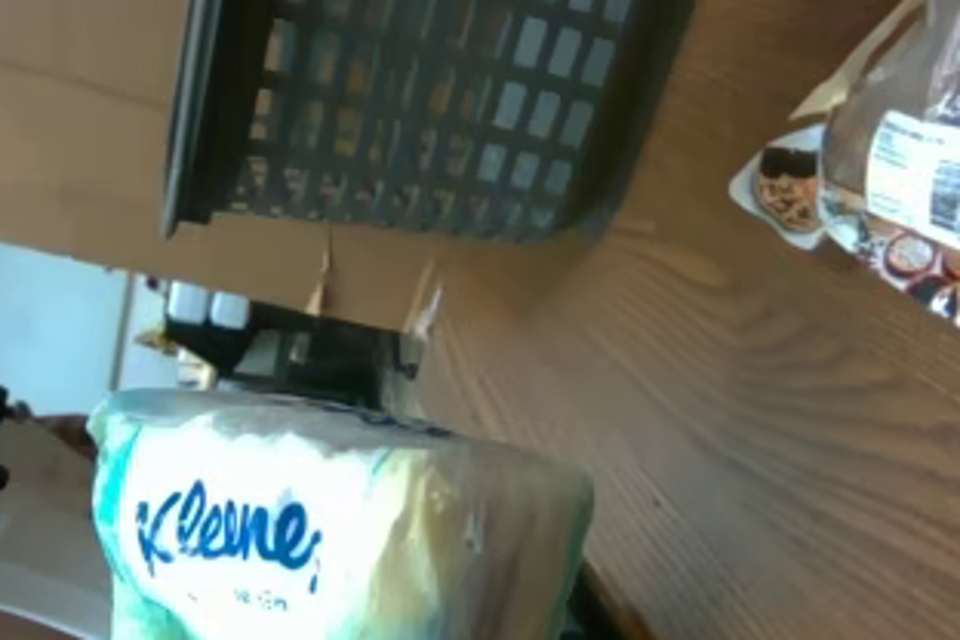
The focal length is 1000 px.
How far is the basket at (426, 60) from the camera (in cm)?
59.6
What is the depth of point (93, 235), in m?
0.912
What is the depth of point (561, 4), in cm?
55.4
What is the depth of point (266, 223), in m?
0.933
